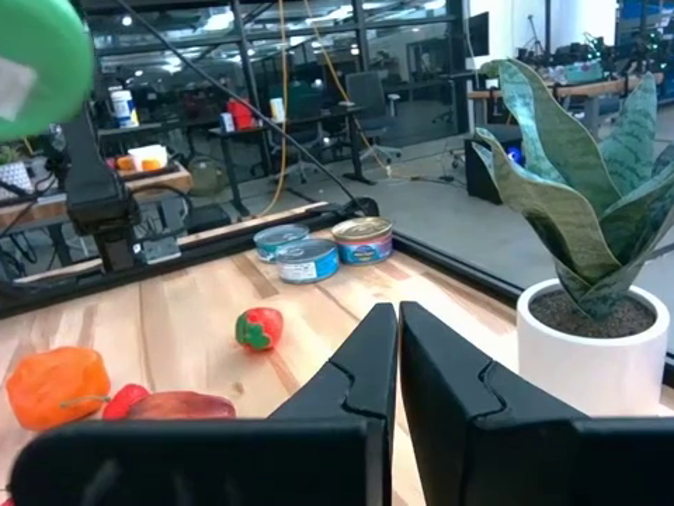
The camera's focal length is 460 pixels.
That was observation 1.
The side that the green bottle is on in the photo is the left.
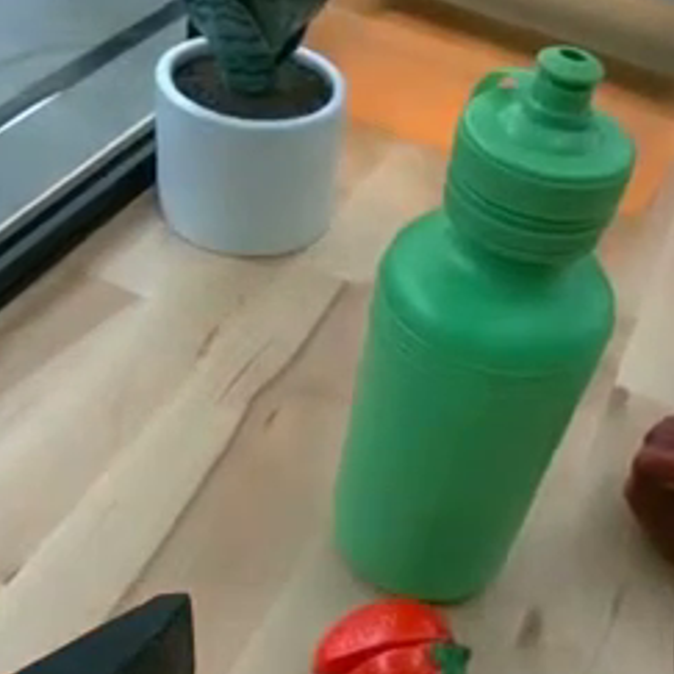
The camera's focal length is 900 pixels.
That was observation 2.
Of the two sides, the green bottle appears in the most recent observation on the right.
